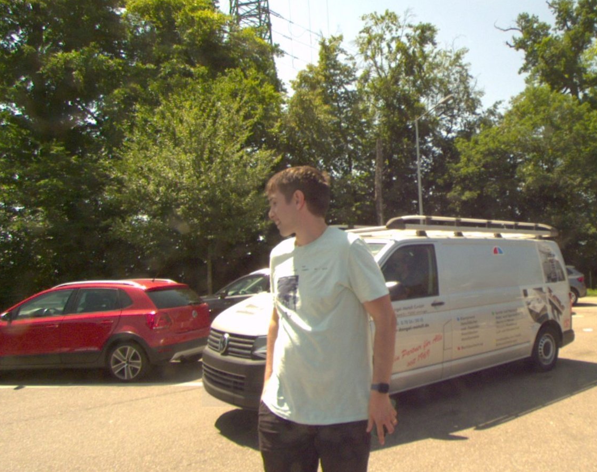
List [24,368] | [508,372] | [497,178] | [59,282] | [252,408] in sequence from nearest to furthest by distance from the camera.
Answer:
1. [252,408]
2. [508,372]
3. [24,368]
4. [59,282]
5. [497,178]

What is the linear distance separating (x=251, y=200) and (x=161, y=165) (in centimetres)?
317

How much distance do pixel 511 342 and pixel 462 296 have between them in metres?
1.04

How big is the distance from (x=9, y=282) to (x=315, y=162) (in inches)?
536

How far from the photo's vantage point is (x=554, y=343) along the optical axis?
6125 mm

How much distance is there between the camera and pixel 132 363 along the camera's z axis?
7.48 metres

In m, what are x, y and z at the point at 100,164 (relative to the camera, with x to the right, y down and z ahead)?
(-7.90, -2.95, 23.97)

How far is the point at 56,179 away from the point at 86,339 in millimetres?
17933

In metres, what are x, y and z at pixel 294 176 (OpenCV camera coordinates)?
(0.22, -2.99, 25.67)

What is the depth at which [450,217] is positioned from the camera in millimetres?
26082

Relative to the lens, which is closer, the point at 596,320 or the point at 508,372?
the point at 508,372

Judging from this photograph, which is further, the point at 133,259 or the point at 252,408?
the point at 133,259

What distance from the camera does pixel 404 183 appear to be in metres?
29.5

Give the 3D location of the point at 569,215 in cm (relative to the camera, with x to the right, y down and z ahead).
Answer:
(1648, -141, 2633)

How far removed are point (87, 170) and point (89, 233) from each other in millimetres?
2699

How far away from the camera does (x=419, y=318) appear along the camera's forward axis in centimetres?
486

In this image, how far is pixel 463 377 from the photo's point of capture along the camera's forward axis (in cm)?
506

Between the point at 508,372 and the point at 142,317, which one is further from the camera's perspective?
the point at 142,317

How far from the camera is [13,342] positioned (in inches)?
322

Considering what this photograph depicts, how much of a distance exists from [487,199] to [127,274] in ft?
59.4

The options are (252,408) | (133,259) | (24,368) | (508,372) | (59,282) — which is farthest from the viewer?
(133,259)

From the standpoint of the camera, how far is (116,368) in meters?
7.55

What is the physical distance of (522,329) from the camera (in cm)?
567
